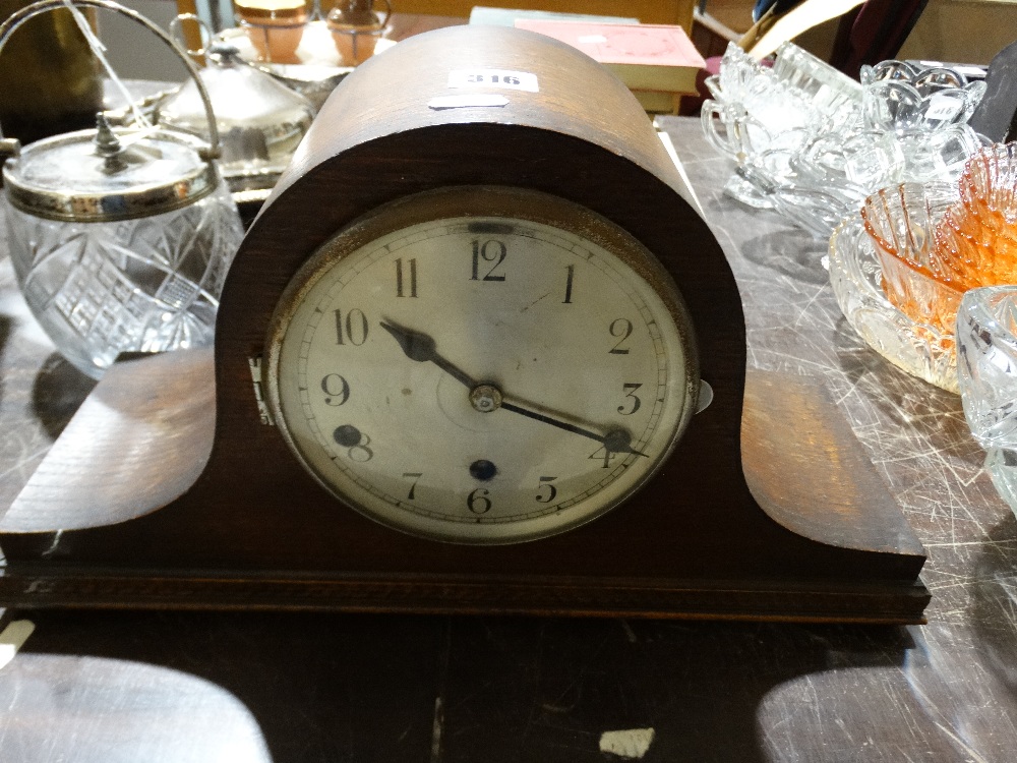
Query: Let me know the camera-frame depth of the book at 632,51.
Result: 0.892 m.
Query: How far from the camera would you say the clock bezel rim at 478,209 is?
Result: 0.367 m.
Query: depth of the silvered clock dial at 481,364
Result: 0.396 m.
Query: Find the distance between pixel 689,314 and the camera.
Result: 0.390 m.
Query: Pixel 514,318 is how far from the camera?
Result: 0.388 m.
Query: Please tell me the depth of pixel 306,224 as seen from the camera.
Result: 0.377 m.
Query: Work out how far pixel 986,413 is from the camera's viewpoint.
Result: 0.475 m.
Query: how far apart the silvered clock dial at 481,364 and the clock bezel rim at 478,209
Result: 0.059 m.
